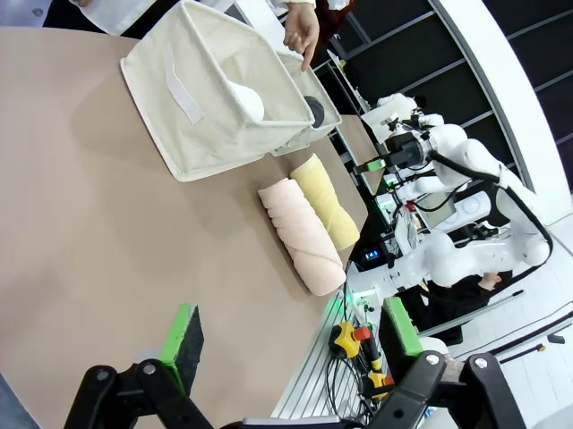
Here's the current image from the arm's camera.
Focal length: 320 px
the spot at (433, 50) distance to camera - 3604 mm
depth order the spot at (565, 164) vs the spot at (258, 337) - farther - The spot at (565, 164)
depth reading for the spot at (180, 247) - 369 mm
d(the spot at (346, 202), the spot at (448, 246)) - 357 mm
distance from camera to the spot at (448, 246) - 931 mm
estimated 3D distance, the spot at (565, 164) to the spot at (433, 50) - 2416 mm
